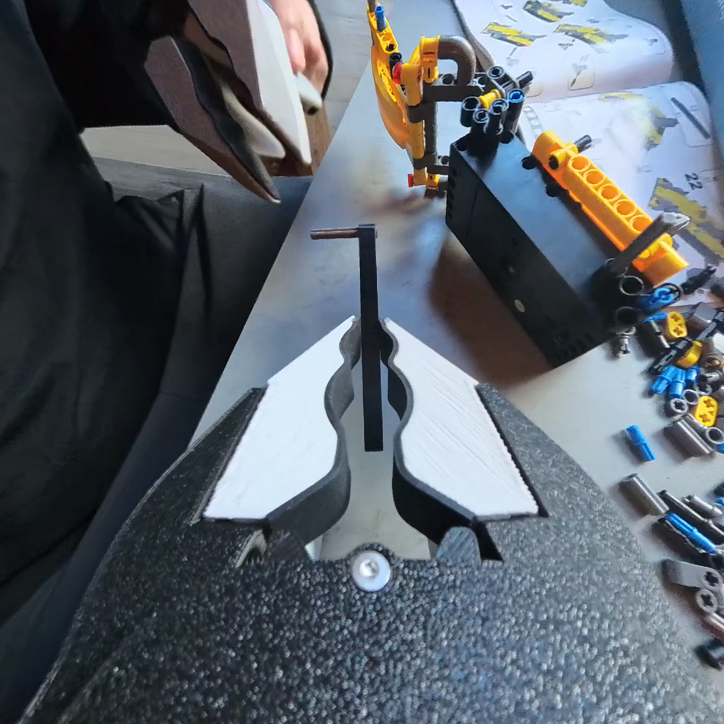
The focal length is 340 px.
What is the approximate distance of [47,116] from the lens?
22.2 centimetres

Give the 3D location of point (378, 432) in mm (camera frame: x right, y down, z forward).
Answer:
(8, 29, 141)

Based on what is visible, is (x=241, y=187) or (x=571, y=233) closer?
(x=571, y=233)

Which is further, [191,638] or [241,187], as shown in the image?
[241,187]

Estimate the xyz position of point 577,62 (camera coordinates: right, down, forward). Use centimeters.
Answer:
(15.8, -21.8, 23.4)

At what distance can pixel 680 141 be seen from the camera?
8.18 inches

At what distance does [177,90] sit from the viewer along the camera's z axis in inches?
6.53

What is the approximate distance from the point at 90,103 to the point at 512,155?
0.389 m

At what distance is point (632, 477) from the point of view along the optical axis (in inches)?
5.52

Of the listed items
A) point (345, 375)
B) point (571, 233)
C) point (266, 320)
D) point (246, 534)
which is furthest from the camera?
point (266, 320)

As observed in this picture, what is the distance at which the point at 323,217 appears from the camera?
8.64 inches

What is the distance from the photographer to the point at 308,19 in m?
0.189

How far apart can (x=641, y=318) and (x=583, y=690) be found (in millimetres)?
109

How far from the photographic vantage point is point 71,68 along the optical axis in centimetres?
28.6

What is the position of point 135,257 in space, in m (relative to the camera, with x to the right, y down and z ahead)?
(-0.185, -0.086, 0.282)

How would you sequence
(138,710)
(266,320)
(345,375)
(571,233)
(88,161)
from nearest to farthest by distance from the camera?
1. (138,710)
2. (345,375)
3. (571,233)
4. (266,320)
5. (88,161)

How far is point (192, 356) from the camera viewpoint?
28.7 cm

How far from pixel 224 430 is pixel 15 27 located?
305mm

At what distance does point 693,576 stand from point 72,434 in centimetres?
32.9

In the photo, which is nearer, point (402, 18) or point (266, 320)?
point (266, 320)

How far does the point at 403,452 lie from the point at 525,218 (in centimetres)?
11.0

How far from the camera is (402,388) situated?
0.334 feet

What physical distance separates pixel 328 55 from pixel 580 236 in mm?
205
